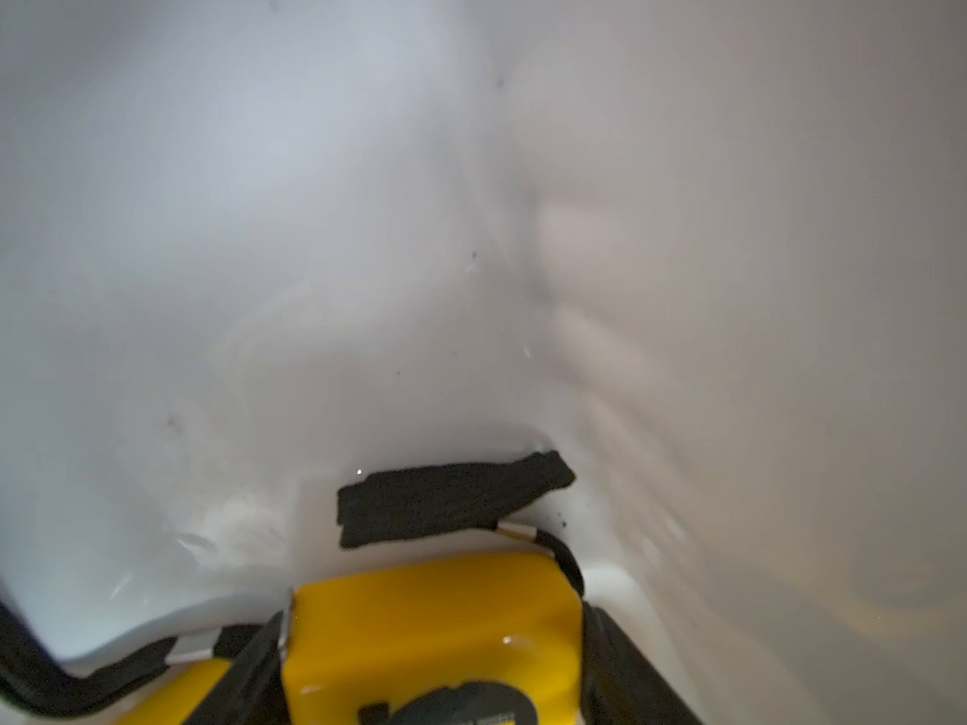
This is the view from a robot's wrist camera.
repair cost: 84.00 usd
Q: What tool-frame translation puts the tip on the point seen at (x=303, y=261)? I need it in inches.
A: left by 0.9 in / up by 2.9 in / forward by 0.3 in
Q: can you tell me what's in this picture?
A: it's a close-up of a glossy whitish surface with a yellow and black object at the bottom and a dark strip lying just above it.
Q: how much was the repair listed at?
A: the repair was listed at 84.00 usd.
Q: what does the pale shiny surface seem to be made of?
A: smooth plastic, by the look of it
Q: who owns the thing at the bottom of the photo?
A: can't tell from the photo
